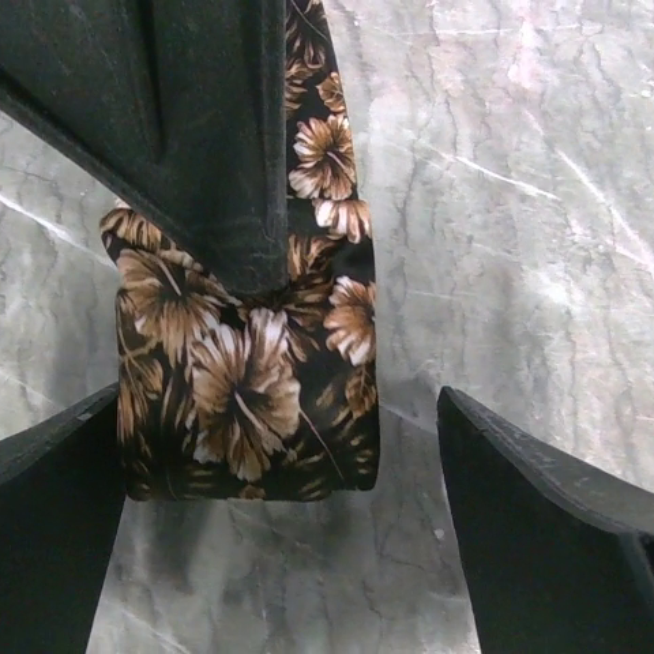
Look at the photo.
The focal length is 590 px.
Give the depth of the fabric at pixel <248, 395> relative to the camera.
11.3 cm.
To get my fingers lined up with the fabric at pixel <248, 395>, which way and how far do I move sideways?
Left 0.6 cm.
